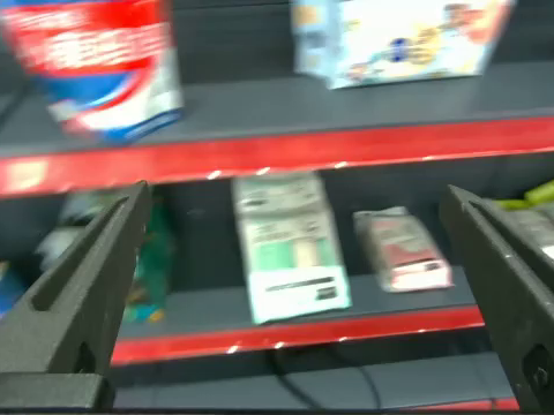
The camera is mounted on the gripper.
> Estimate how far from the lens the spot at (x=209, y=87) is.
About 52.6 cm
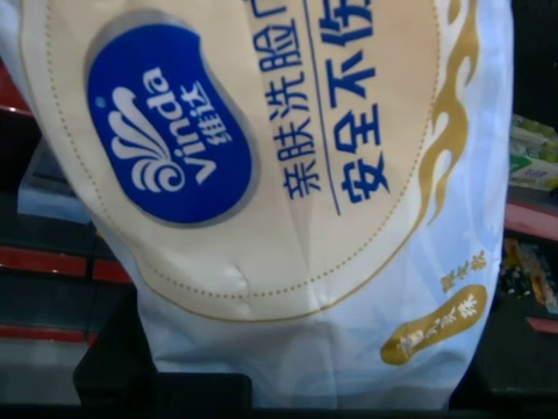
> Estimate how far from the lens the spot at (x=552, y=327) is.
About 105.2 cm
